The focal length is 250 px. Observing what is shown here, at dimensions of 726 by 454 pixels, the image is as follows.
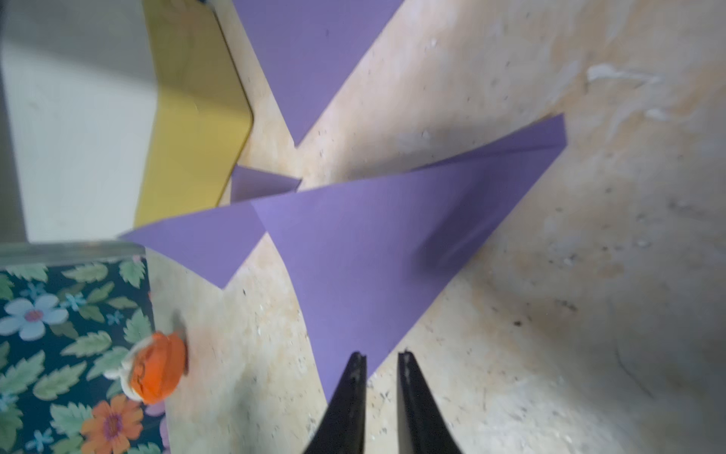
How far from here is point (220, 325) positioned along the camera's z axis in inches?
12.89

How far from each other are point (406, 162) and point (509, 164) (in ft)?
0.175

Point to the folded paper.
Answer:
(373,256)

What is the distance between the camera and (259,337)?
25.9 cm

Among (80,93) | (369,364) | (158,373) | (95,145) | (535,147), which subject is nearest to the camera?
(535,147)

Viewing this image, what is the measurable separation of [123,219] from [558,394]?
1.304 feet

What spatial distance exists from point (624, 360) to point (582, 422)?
0.090 ft

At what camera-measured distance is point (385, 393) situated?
154mm

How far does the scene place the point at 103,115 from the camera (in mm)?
195

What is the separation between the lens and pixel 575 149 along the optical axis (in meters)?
0.096

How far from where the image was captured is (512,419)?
110 millimetres

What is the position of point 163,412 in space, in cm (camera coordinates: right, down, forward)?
(-49.1, 41.5, 59.0)

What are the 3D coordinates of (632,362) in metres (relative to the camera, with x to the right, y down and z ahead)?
(0.088, 0.045, 0.087)

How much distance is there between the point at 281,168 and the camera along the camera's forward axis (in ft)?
0.747

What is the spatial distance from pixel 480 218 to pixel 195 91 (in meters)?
0.254

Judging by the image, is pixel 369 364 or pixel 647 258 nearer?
pixel 647 258

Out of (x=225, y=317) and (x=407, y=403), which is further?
(x=225, y=317)

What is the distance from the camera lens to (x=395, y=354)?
0.489 ft
